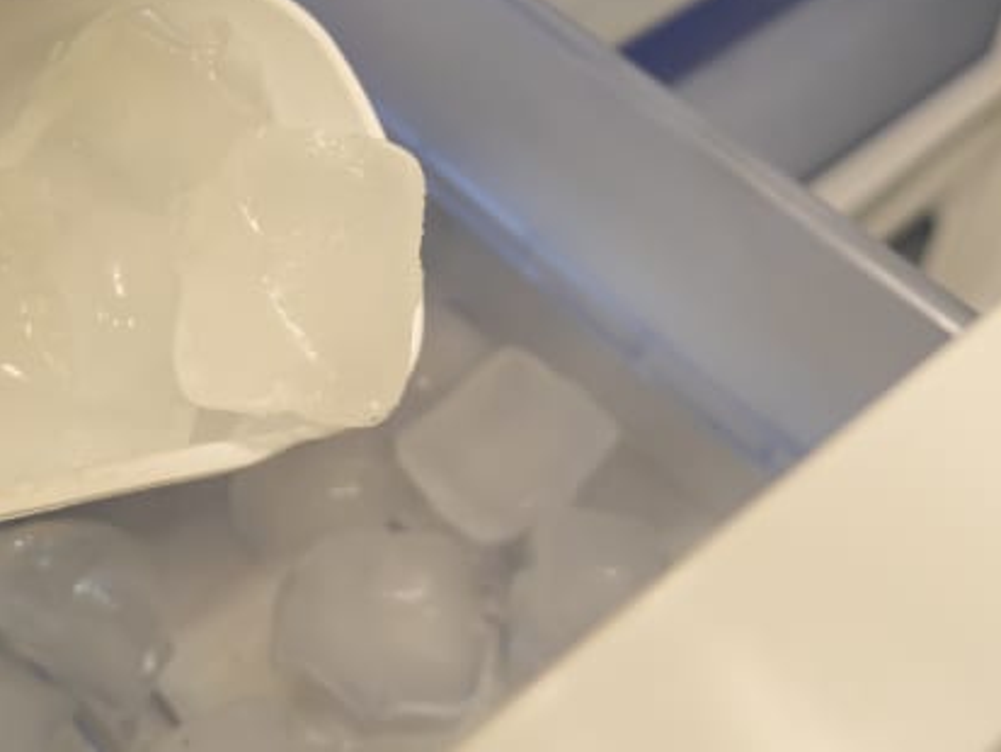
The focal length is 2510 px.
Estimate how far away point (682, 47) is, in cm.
56.7
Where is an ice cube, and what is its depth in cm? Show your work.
Position in the image: (301, 277)
Opposite edges: (270, 413), (335, 134)
Size in pixels = √((335 − 270)² + (413 − 134)²) = 286 px
Actual size ≈ 4.0 cm
Depth = focal length × actual size / size in pixels = 2510 × 4.0 / 286 = 35.1 cm
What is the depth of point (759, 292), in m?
0.367
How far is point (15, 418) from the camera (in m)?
0.356
